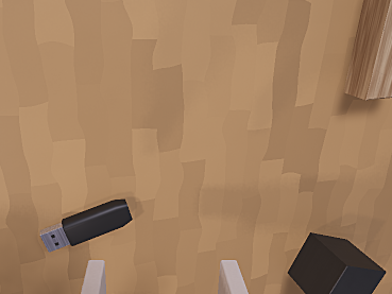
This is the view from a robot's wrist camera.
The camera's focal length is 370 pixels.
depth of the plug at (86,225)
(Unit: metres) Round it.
Roughly 0.18 metres.
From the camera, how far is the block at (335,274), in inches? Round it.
Approximately 9 inches.
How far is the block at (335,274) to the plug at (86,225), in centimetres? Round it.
Estimated: 15 centimetres.
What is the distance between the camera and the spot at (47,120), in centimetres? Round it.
That's 16 centimetres.
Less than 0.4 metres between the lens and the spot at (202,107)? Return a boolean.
true
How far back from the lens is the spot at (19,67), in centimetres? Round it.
Maybe 15 centimetres.
